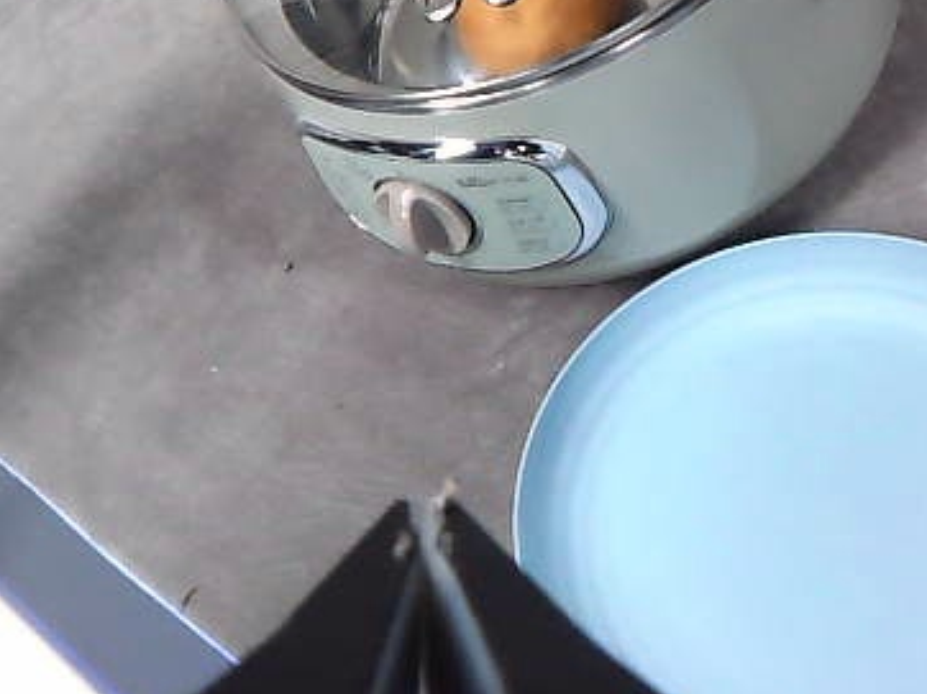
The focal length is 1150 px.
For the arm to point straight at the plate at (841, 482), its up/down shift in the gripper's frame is 4.9 inches down.
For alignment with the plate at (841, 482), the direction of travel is right.
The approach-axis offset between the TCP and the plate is 9.0 inches.
